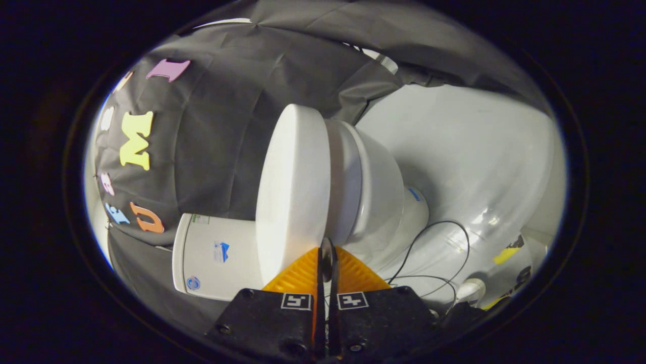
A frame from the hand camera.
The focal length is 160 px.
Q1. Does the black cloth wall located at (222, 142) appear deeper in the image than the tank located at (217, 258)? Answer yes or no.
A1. Yes

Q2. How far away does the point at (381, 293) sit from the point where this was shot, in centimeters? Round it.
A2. It's roughly 7 centimeters from the lens.

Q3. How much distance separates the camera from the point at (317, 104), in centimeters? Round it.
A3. It's about 85 centimeters away.

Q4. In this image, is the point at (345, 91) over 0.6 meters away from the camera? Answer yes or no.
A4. Yes

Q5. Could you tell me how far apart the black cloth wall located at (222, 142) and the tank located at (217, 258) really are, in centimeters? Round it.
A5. Looks like 71 centimeters.

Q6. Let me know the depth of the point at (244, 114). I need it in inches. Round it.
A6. 29 inches from the camera.

